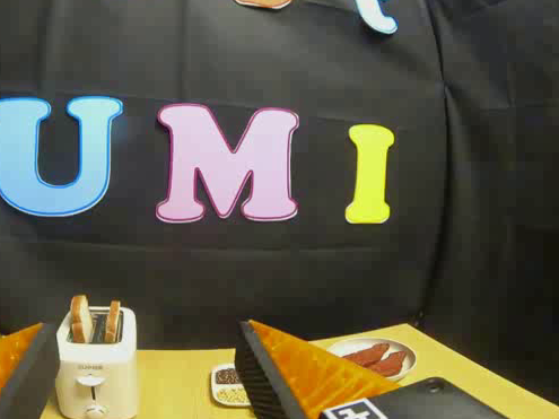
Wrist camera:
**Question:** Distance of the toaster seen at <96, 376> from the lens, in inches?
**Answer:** Maybe 16.1 in.

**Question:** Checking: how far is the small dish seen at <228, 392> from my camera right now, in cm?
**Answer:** It's 57.1 cm away.

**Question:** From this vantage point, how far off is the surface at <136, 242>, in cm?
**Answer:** Close to 76.7 cm.

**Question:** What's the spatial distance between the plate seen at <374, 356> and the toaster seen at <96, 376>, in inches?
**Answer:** About 22.0 in, straight-line.

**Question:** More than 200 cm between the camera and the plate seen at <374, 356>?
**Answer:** no

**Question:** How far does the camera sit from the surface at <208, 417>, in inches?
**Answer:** That's 19.8 in.

